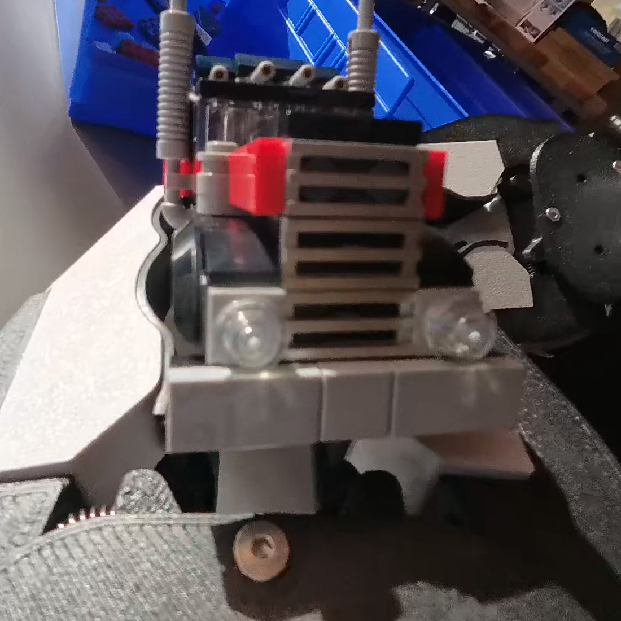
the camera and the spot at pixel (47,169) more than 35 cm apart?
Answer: No
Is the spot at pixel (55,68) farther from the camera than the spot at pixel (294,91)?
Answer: Yes
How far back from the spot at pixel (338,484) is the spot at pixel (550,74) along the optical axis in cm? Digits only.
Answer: 124.4
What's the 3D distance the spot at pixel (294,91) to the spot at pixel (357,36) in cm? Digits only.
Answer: 2.4
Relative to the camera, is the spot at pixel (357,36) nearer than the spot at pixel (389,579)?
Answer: No
